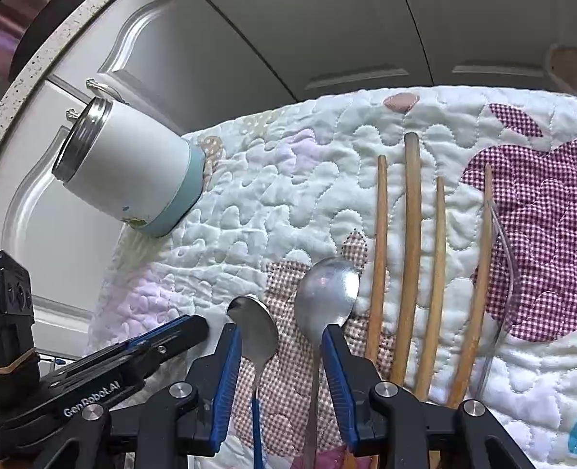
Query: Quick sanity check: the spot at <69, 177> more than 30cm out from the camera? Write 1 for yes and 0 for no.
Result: 0
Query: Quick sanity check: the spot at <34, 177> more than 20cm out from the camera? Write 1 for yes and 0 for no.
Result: 1
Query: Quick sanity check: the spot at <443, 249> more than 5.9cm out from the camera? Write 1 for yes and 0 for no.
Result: 1
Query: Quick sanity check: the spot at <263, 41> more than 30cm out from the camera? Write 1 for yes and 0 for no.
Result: 1
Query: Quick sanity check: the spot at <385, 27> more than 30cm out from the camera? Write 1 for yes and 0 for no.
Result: 1
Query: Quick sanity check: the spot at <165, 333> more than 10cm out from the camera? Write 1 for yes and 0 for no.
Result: 1
